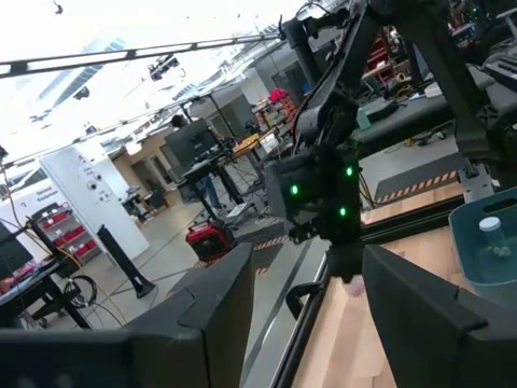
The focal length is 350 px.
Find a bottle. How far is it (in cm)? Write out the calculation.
Position in the image: (489, 224)
Edges: (487, 218), (500, 257)
Size in pixels = √((500 - 487)² + (257 - 218)²) = 41 px
Physical size ≈ 6.3 cm
Distance from the camera = focal length · physical size / size in pixels = 350 · 6.3 / 41 = 53.8 cm
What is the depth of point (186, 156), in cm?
454.3
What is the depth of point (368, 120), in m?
1.16
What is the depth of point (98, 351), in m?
0.04
